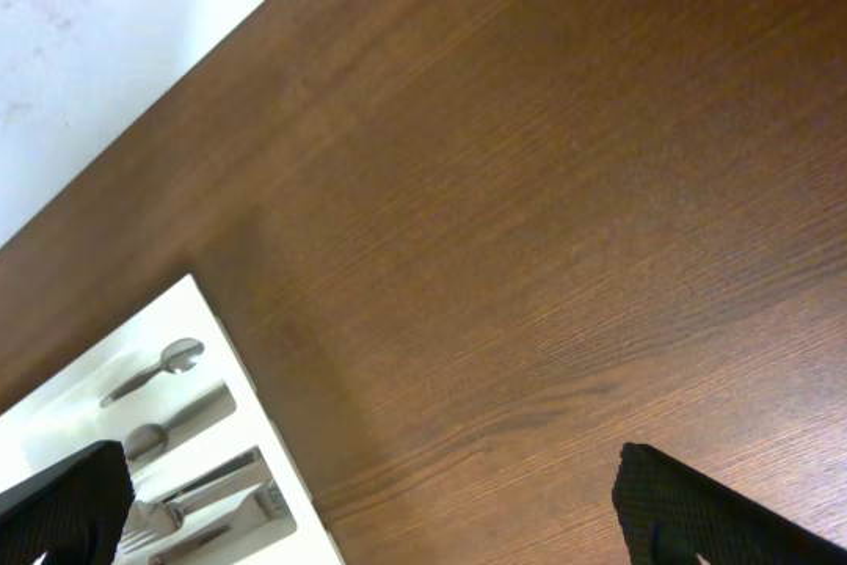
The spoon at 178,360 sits 0.411 meters from the gripper's fingertips.
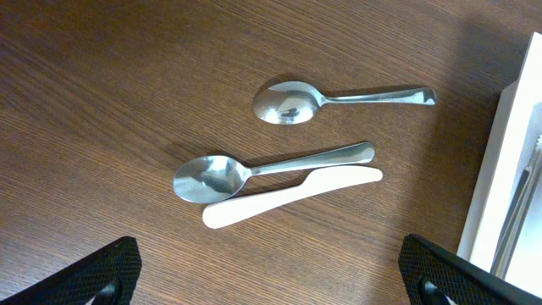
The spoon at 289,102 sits 0.189 meters from the gripper's fingertips.
